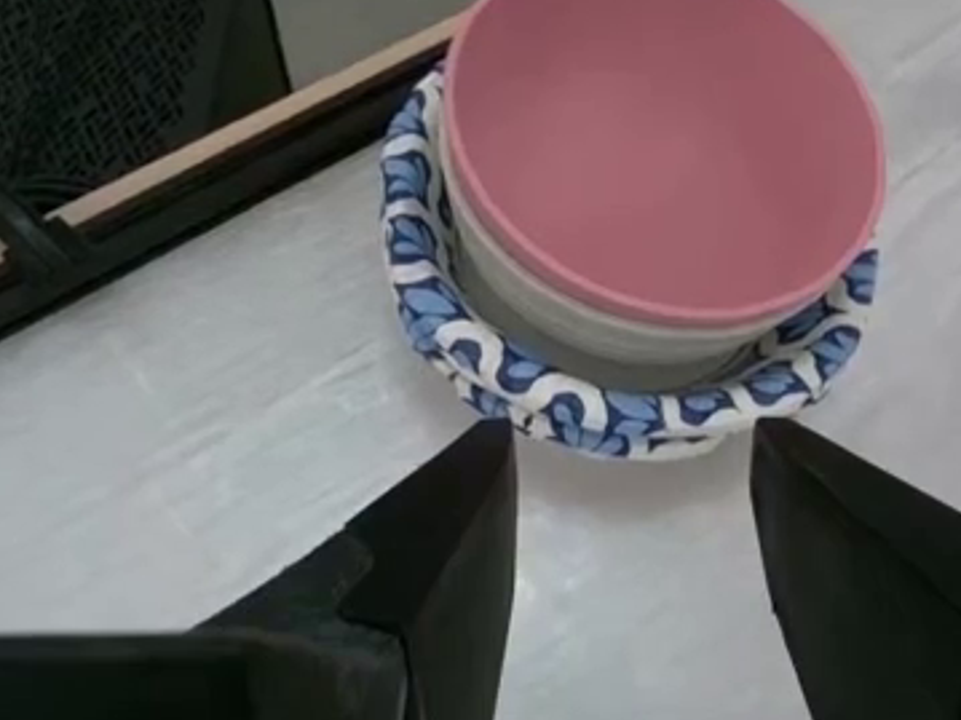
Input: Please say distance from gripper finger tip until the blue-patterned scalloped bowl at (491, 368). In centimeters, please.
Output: It measures 17 cm.
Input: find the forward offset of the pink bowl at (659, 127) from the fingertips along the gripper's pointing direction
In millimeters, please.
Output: Roughly 225 mm.
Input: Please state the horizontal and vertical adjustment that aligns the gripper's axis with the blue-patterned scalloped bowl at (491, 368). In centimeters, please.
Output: It's 3 cm left and 6 cm down in the gripper's frame.
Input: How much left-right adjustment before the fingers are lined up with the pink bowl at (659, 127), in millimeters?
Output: Maybe 27 mm right.
